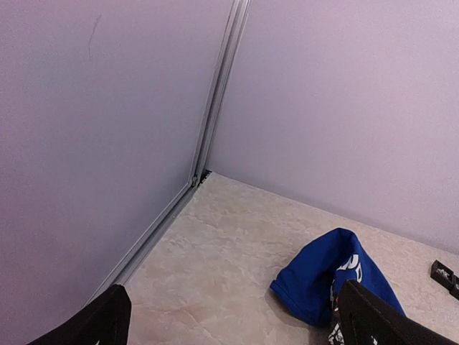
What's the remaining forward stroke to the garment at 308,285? Roughly 15.6 cm.
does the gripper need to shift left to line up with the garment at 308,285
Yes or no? no
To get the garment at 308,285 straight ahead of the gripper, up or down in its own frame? Down.
